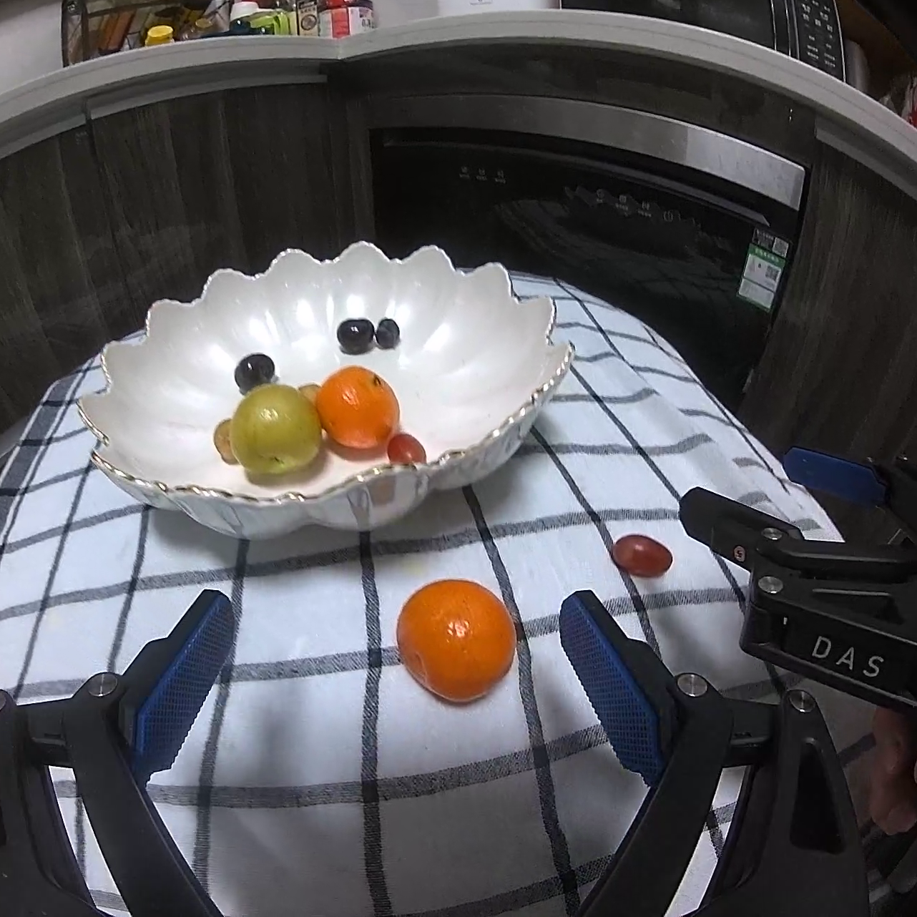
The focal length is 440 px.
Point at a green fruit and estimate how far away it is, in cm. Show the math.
Pixel: (274, 429)
Endpoints: (262, 385), (286, 475)
Apparent size = √((286 - 262)² + (475 - 385)²) = 93 px
Real size ≈ 4.7 cm
Distance = focal length · real size / apparent size = 440 · 4.7 / 93 = 22.2 cm
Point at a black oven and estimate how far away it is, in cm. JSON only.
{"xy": [587, 224], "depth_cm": 42.8}
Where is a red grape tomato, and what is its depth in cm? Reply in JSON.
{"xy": [405, 448], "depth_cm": 22.5}
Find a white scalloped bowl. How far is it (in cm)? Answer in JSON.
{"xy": [473, 387], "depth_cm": 27.9}
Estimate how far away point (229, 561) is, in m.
0.204
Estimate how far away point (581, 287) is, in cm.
49.2
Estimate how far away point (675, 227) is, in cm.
35.5
